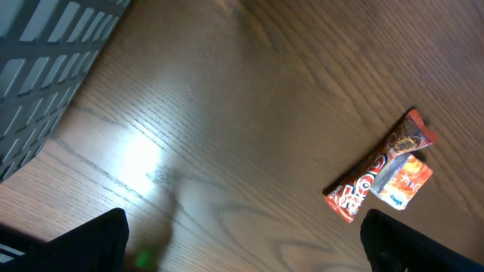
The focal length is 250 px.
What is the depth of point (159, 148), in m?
0.311
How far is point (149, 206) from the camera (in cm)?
33.4
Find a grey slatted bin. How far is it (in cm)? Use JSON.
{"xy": [54, 30], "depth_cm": 14.9}
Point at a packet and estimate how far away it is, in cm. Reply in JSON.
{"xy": [411, 136], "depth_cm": 32.3}
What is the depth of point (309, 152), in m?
0.341
